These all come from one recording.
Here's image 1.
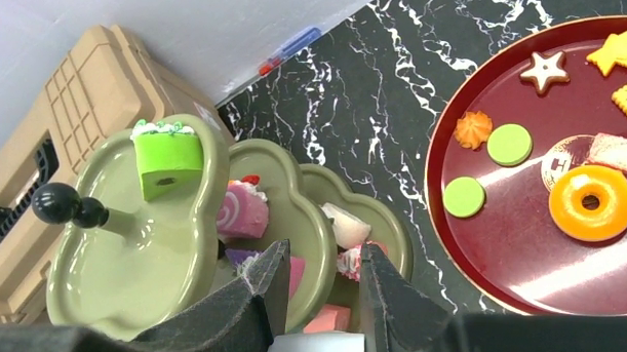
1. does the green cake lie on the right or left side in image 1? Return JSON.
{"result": "left"}
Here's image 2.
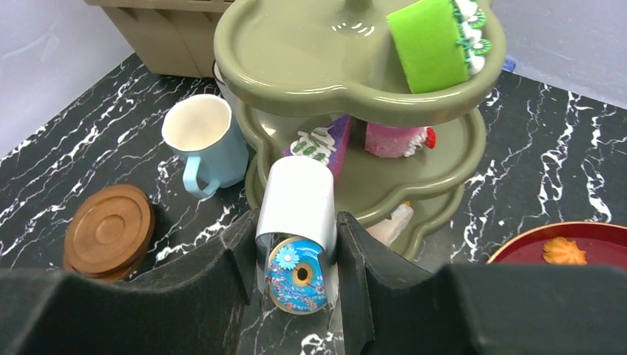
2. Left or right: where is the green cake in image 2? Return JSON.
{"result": "right"}
